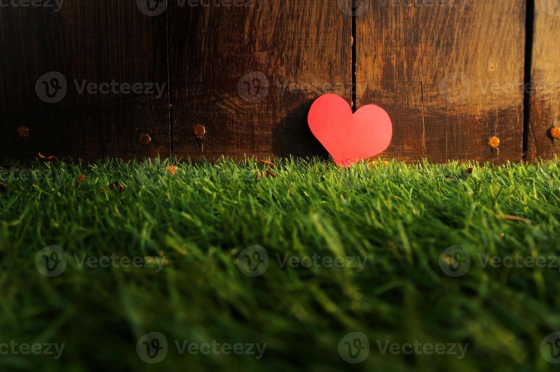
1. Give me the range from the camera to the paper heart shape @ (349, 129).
49.0 cm.
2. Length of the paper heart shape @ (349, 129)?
10.0 cm.
